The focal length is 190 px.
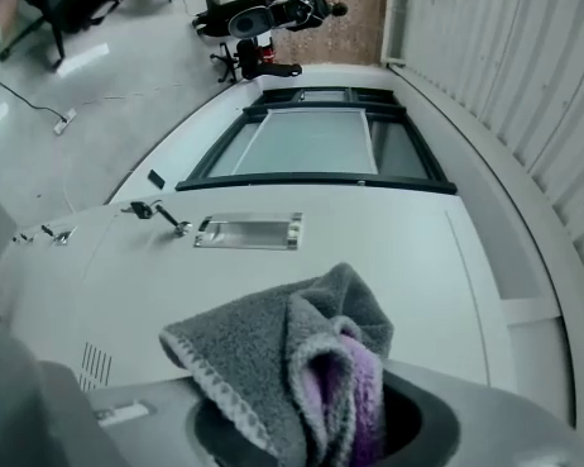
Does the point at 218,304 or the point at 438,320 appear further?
the point at 218,304

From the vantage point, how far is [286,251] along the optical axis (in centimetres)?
16.2

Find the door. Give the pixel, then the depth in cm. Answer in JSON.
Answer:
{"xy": [357, 237], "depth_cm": 15.9}

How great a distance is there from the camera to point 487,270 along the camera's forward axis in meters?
0.115

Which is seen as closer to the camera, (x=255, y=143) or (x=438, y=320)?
(x=438, y=320)

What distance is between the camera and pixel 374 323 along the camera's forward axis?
0.097 meters

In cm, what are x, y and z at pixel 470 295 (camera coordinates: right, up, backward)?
(14.2, -4.7, -10.6)

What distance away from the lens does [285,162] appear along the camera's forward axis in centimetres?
171.5

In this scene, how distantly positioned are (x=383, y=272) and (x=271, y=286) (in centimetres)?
8.9

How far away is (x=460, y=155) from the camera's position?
1048mm

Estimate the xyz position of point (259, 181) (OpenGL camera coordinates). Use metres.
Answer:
(-0.239, 0.378, -1.412)

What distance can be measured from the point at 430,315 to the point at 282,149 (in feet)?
6.477

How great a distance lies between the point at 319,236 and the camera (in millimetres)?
167

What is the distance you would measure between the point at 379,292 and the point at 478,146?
1.649m

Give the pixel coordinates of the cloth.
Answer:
[292,362]

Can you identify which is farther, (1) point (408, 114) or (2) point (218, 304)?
(1) point (408, 114)

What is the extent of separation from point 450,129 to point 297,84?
269.0cm

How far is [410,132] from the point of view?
1.900 meters

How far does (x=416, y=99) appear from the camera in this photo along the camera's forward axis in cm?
183.5
